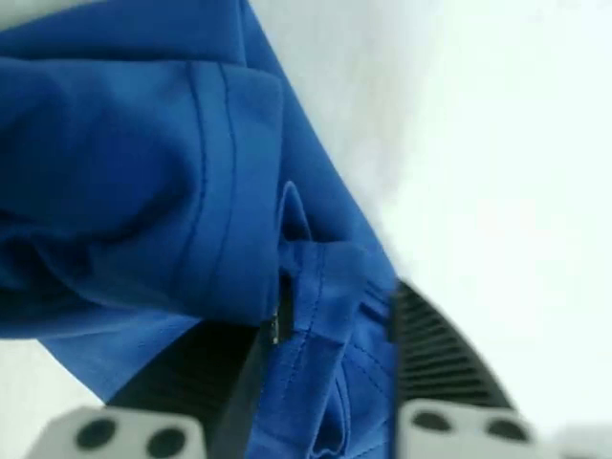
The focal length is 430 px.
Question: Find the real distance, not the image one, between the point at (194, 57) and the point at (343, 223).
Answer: about 63 mm

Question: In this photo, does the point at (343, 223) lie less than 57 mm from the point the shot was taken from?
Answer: no

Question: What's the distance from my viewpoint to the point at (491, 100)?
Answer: about 134 mm

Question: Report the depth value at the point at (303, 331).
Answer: about 133 mm

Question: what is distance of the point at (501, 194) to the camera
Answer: about 145 mm

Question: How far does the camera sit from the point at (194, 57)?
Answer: about 115 mm

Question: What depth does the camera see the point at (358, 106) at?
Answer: about 132 mm

